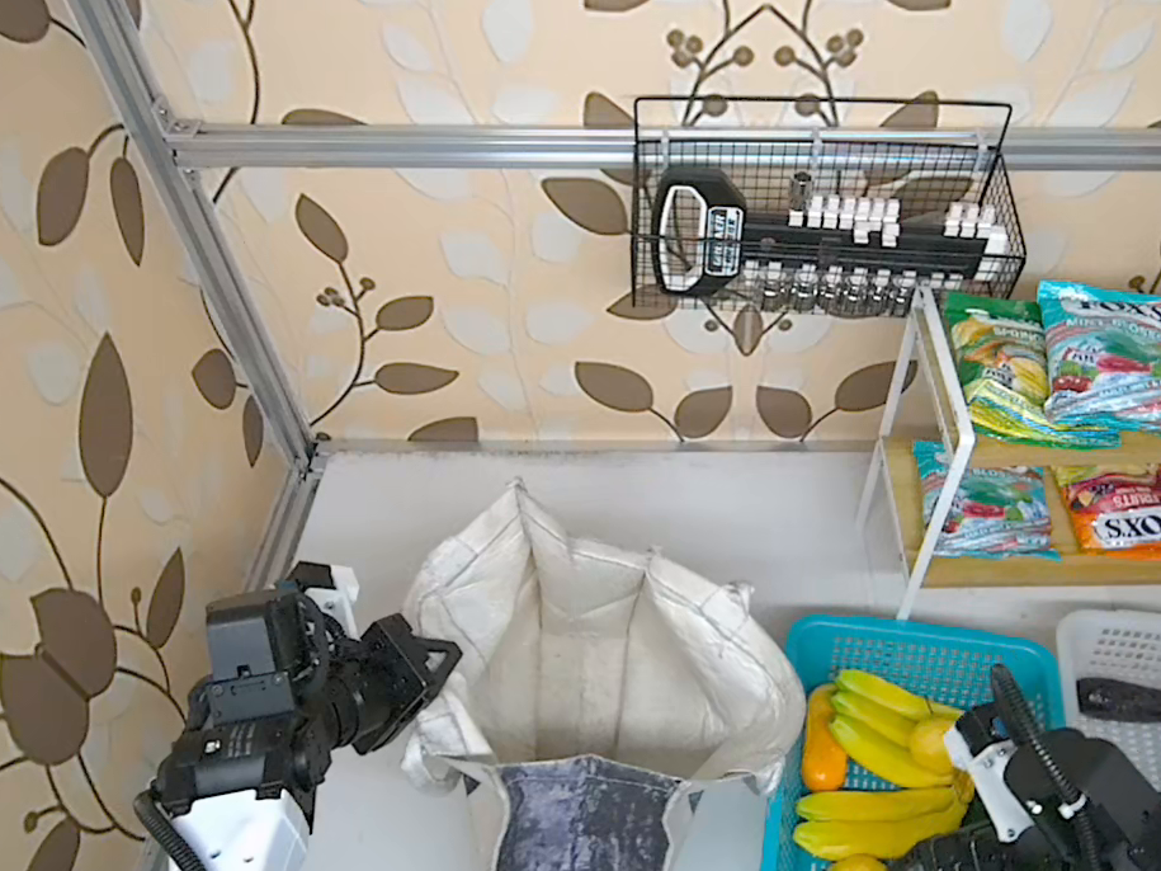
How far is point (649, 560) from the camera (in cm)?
79.3
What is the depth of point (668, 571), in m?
0.795
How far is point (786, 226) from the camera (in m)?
0.838
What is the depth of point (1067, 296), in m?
0.829
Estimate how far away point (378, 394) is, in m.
1.209
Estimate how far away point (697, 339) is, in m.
1.138
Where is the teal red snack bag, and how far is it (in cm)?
(1117, 361), 75.8 cm
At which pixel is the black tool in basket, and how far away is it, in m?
(703, 234), 0.851 m
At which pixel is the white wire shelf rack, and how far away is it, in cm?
(931, 367), 79.7 cm
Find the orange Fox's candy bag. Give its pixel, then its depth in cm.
(1138, 514), 91.6 cm
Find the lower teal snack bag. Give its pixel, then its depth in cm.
(997, 513), 90.6 cm
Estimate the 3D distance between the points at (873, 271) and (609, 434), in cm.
47.4
